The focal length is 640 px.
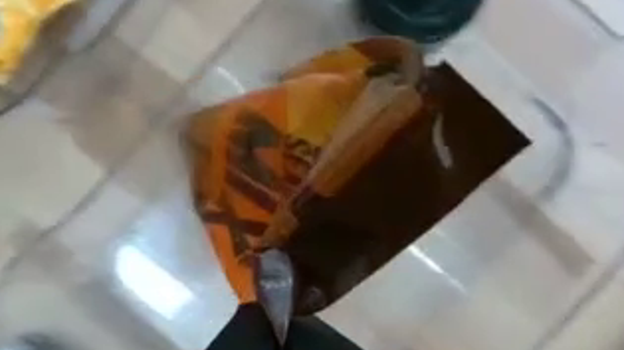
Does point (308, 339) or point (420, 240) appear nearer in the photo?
point (308, 339)

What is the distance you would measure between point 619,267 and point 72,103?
290 millimetres

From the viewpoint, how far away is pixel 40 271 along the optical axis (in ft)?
1.05

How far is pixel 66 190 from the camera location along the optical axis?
0.32 meters

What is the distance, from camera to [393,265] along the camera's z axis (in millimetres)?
336

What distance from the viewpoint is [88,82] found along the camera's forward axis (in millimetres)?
326

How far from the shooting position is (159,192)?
1.072ft

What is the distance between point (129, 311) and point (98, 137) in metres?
0.09

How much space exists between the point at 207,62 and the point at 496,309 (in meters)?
0.19

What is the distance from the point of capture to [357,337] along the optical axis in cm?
33.2

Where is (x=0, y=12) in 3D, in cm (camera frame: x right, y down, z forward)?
(-14.0, -7.4, 28.1)

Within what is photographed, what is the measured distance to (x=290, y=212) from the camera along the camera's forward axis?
0.340 ft

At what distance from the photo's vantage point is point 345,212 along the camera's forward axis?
0.10m

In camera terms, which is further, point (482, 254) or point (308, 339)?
point (482, 254)

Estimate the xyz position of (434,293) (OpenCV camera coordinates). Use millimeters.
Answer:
(61, 61, 336)

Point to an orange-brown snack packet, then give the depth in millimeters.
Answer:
[355, 175], 100 millimeters

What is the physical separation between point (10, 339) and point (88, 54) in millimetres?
155

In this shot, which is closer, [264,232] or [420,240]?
[264,232]
